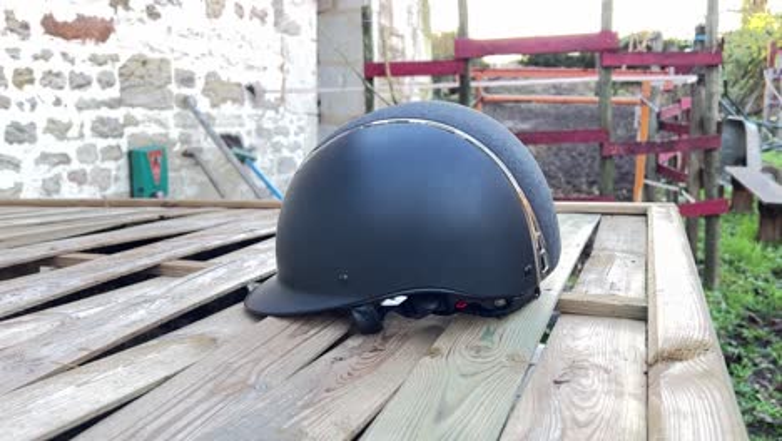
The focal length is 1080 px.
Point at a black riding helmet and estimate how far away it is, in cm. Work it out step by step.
Location: (411, 219)
Opposite edges: (278, 249), (548, 192)
Apparent size = √((548 − 278)² + (249 − 192)²) = 276 px
Physical size ≈ 25.8 cm
Distance from the camera = focal length × physical size ÷ apparent size = 1080 × 25.8 ÷ 276 = 101.0 cm
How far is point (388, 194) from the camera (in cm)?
100.2
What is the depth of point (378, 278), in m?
0.999
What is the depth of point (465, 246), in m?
0.996
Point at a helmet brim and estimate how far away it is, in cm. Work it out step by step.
Location: (291, 301)
Opposite edges: (246, 298), (358, 303)
Apparent size = √((358 − 246)² + (303 − 298)²) = 112 px
Physical size ≈ 10.7 cm
Distance from the camera = focal length × physical size ÷ apparent size = 1080 × 10.7 ÷ 112 = 103.2 cm
